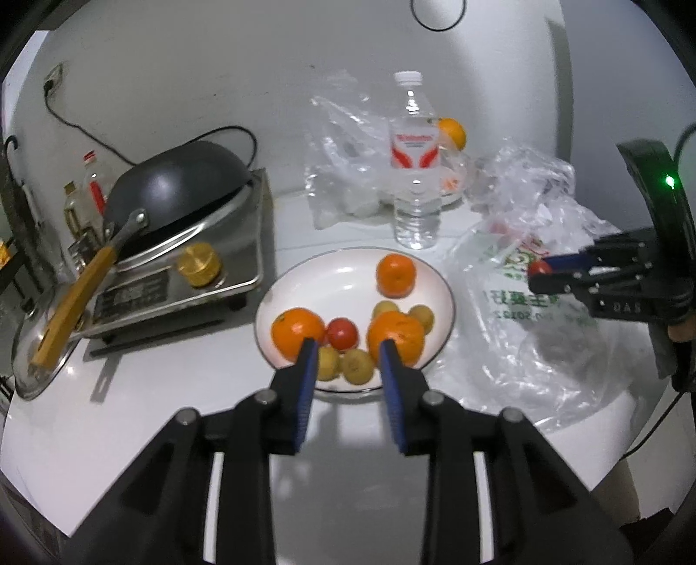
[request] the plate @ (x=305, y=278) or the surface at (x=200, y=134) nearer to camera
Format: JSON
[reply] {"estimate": "plate @ (x=305, y=278)"}
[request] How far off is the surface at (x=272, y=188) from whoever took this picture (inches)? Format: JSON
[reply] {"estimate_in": 23.6}
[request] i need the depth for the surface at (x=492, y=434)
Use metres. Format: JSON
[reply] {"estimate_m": 0.063}
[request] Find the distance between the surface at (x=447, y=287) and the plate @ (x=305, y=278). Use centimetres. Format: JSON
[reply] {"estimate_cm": 14.6}
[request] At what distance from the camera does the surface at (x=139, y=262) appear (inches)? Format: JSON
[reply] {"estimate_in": 9.9}
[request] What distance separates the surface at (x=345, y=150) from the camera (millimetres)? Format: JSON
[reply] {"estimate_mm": 348}
